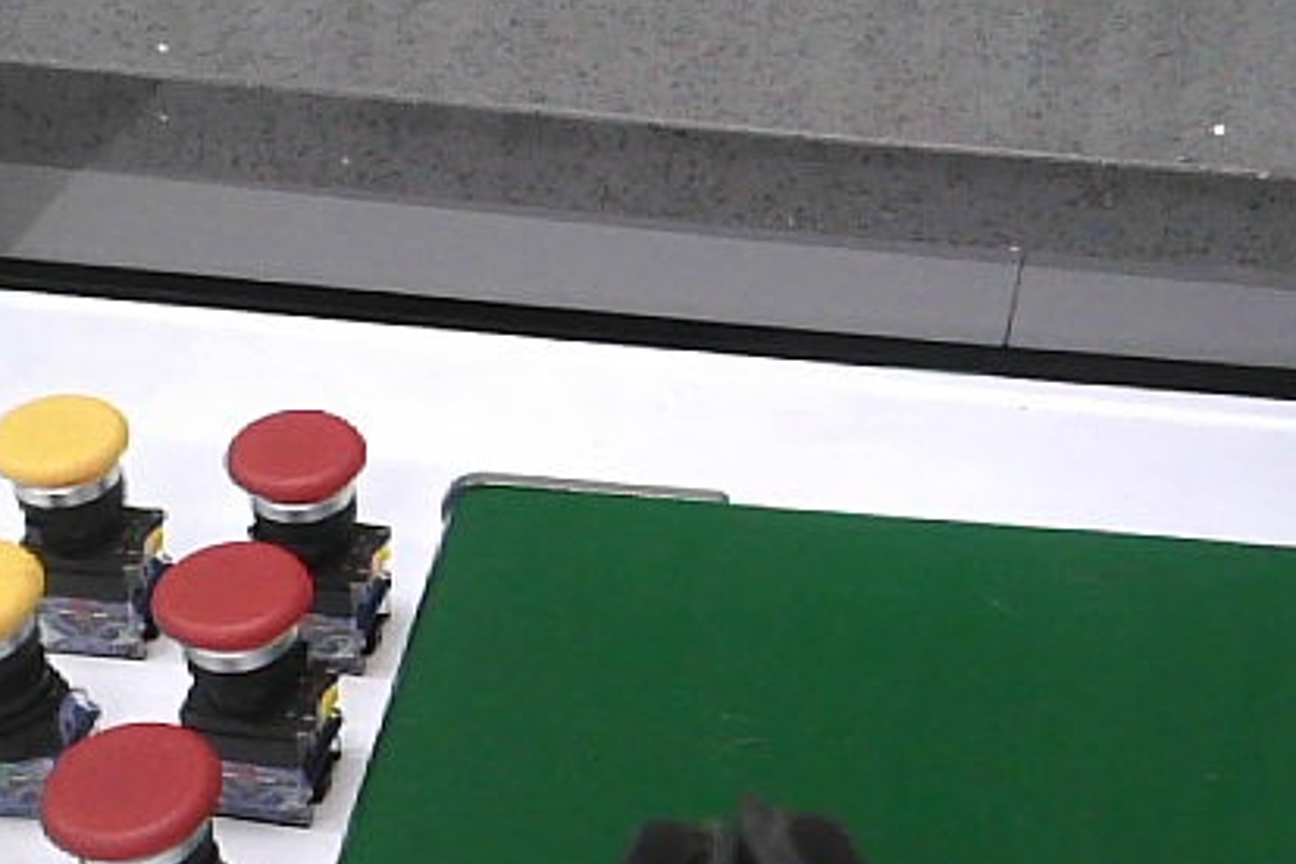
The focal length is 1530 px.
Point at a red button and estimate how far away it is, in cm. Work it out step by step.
Position in the image: (129, 793)
Edge pixels: (45, 792), (220, 792)
Span in pixels = 220 - 45 = 175 px
Real span: about 3.7 cm
Depth = focal length * real span / span in pixels = 1530 * 3.7 / 175 = 32.3 cm
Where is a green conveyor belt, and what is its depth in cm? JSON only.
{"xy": [1150, 762], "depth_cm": 36.6}
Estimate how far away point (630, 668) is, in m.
0.38
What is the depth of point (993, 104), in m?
0.57
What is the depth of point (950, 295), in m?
0.59
